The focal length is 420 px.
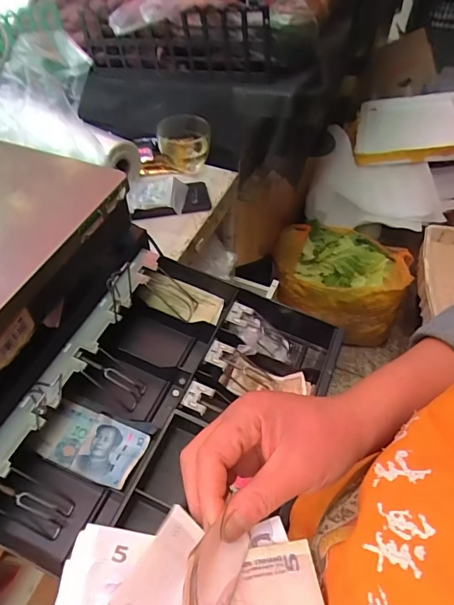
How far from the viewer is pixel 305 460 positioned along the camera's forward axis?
0.792 ft

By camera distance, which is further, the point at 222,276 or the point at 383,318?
the point at 383,318

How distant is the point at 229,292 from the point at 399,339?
4.202ft

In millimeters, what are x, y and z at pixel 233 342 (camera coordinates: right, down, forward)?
(8, 50, 534)

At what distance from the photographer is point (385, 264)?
1462 mm

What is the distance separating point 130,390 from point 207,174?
49.3 centimetres

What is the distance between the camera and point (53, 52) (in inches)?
25.19

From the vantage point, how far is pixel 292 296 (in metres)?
1.46

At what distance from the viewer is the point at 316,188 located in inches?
56.82

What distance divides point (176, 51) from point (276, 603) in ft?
2.67

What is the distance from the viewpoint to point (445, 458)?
0.665ft

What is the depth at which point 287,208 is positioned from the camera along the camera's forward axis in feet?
4.95

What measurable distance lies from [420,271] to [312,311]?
1.243ft

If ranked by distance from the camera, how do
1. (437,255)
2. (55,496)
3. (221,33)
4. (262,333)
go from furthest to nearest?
(437,255)
(221,33)
(262,333)
(55,496)

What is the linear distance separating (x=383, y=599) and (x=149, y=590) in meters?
0.11

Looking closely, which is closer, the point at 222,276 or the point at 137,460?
the point at 137,460

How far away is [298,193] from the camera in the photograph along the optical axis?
1.39 metres

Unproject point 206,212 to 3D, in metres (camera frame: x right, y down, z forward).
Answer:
(-0.038, -0.164, 0.773)

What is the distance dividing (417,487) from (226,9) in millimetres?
724

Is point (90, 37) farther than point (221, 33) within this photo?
Yes

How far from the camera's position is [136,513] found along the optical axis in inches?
16.75

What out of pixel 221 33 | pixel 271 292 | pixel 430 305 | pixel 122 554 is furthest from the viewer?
pixel 430 305

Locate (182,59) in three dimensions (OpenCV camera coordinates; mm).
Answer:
(-79, -437, 758)
